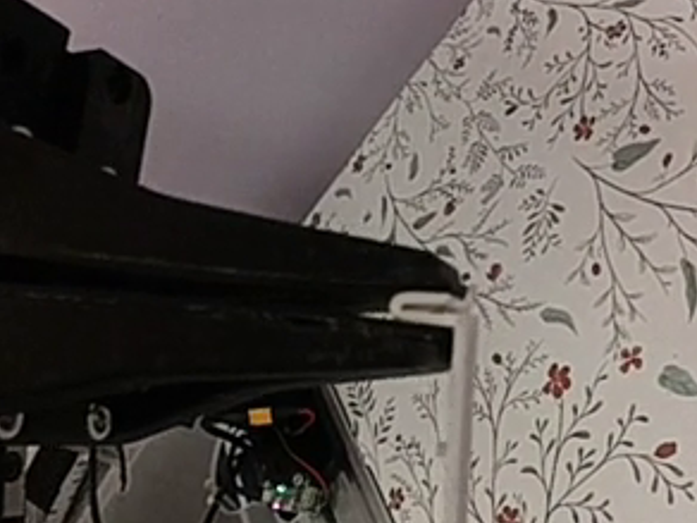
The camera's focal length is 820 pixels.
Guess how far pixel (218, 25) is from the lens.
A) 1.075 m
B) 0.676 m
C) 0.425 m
B)
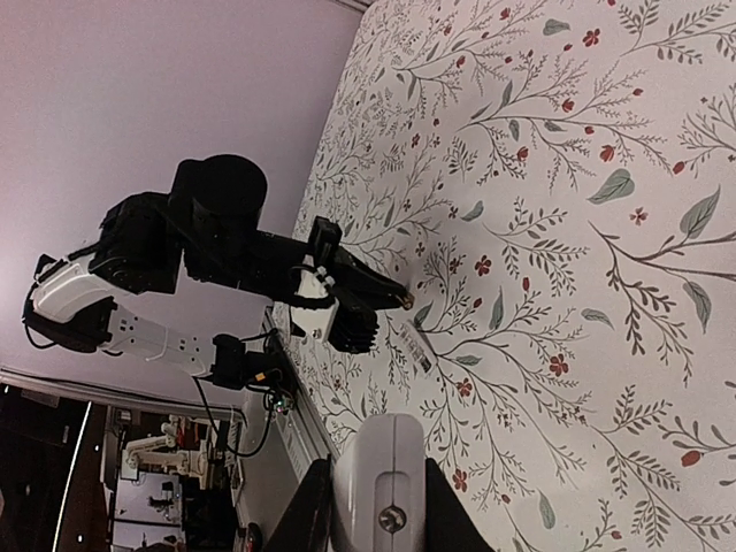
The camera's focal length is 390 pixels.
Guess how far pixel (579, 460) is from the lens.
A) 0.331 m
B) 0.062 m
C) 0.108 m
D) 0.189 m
D)
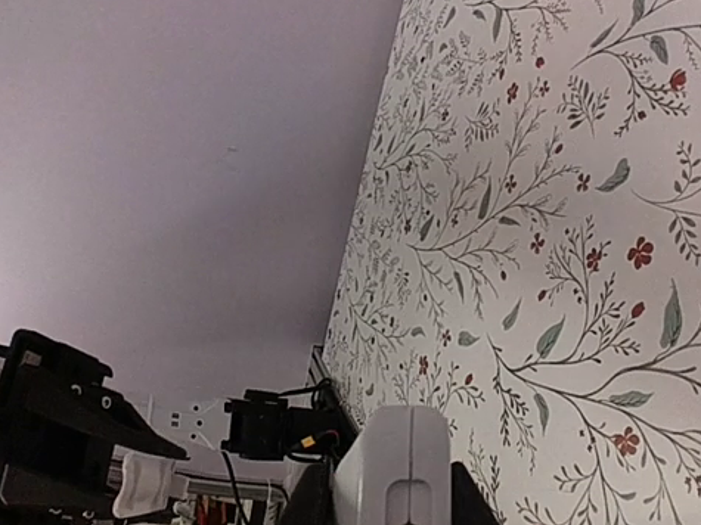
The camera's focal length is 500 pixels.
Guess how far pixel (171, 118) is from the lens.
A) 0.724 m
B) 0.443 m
A)
